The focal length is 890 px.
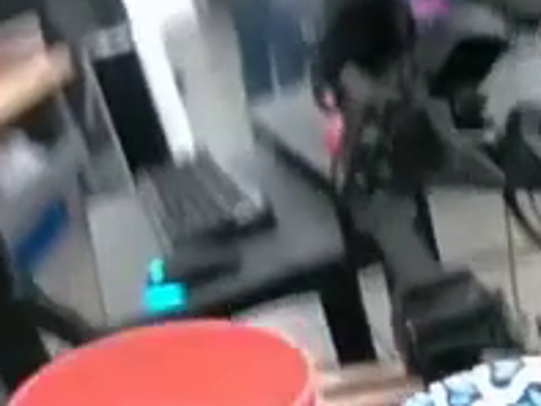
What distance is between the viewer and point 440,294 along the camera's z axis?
2.404 ft

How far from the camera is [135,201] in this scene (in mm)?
1424

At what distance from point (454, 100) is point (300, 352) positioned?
0.268 m

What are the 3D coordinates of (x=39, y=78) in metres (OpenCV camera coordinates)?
(-0.681, -0.360, 2.727)

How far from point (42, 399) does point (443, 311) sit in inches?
14.06

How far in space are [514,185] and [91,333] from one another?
369 mm

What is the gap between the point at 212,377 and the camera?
0.526 meters

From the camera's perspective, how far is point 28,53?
9.348ft

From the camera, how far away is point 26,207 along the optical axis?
2.613 m

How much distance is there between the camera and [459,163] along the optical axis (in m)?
0.641

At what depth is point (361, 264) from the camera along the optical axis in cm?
103.7

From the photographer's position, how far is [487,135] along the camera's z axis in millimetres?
646

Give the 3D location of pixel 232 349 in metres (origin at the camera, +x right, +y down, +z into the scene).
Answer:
(-0.022, 0.087, 0.518)

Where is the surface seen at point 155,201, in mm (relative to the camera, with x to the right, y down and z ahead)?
(-177, 2, 1391)

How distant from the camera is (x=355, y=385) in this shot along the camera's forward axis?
0.853 m
